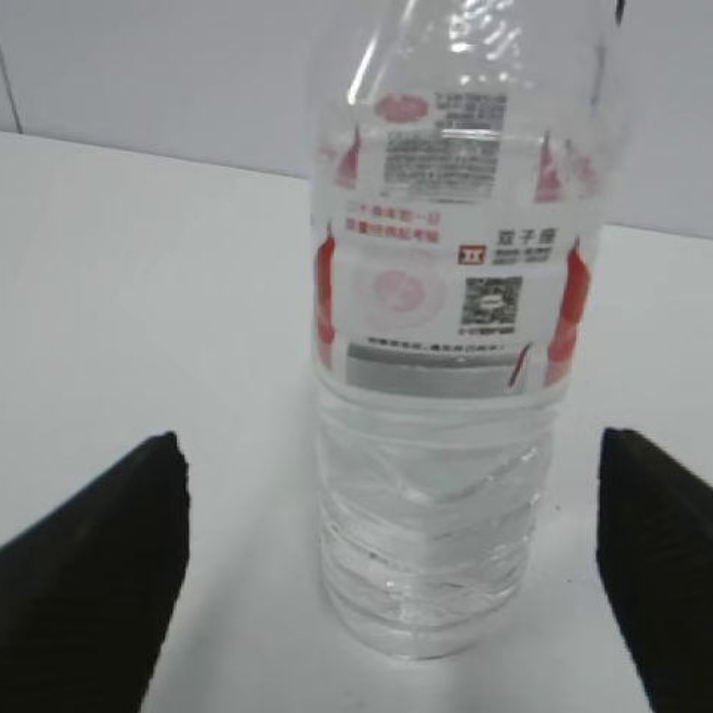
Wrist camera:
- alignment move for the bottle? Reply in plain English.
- Move 5.2 centimeters to the right and 1.0 centimeters up to align with the bottle.
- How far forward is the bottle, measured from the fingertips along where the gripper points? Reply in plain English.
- 33.5 centimeters.
